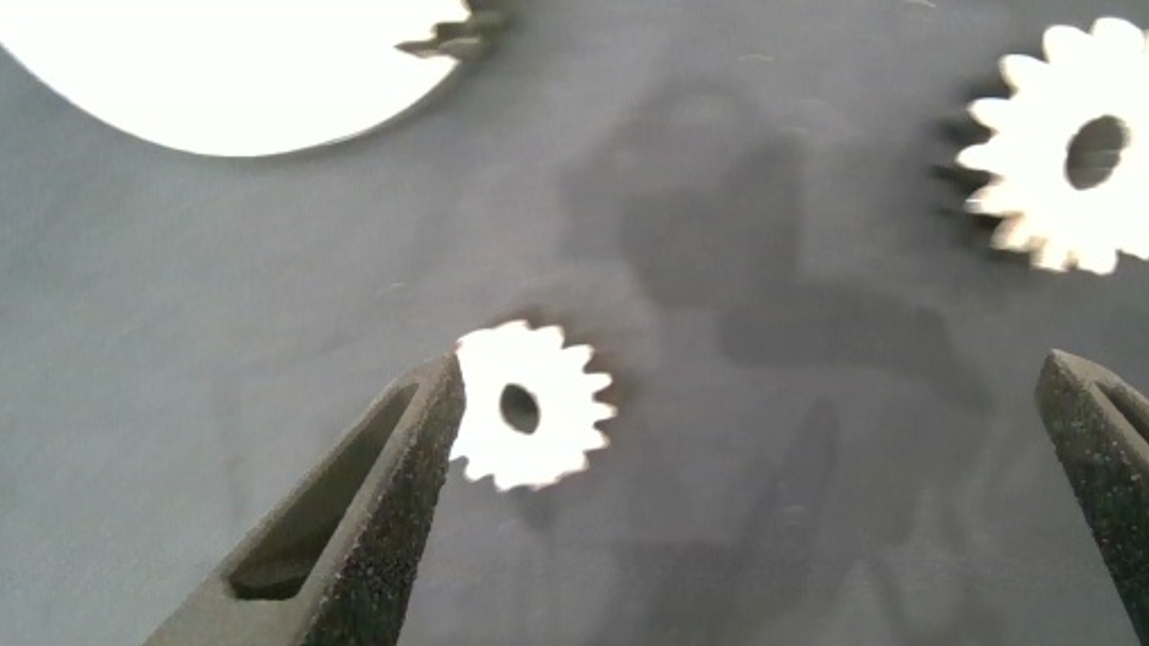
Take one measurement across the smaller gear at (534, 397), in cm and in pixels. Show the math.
Real size ≈ 4.0 cm
Endpoints: (531, 487), (538, 328)
Size in the image = √((538 − 531)² + (487 − 328)²) = 159 px
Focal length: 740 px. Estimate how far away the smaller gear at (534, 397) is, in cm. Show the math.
Depth = focal length × real size / size in the image = 740 × 4.0 / 159 = 18.6 cm
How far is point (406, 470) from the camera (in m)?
0.098
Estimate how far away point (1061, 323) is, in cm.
19.1
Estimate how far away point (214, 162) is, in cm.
18.6
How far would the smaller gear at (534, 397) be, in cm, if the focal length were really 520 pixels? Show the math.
Depth = focal length × real size / size in the image = 520 × 4.0 / 159 = 13.1 cm
